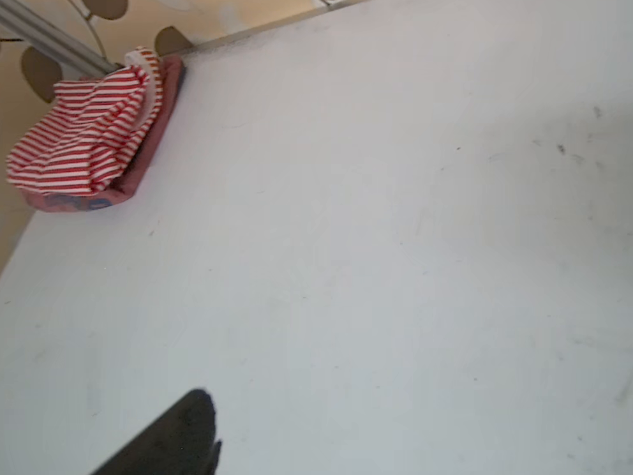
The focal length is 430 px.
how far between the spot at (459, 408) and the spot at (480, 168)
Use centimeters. About 16.0 centimeters.
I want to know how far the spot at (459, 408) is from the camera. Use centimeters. Somewhere near 27.4 centimeters.
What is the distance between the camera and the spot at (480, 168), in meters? Somewhere near 0.313 meters.
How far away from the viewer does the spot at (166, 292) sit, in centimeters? I'd estimate 50.7 centimeters.
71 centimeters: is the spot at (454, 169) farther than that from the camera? no
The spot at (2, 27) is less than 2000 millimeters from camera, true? yes
